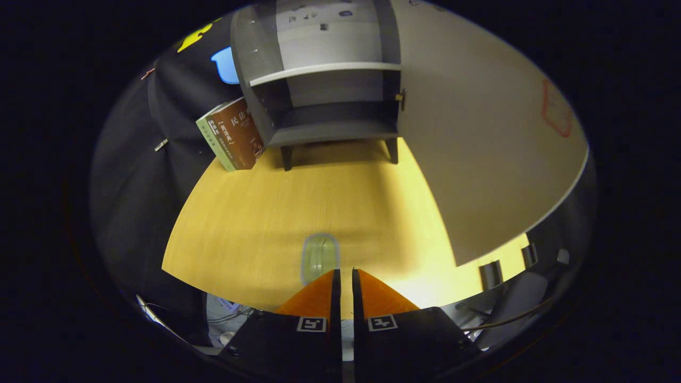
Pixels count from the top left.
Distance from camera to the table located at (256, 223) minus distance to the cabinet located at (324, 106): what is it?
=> -0.186 m
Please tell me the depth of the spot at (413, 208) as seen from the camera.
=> 0.380 m
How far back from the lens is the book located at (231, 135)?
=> 0.426 m
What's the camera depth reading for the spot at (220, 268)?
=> 0.318 m
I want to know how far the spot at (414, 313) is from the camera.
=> 0.064 m
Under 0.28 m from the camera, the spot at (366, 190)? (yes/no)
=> No
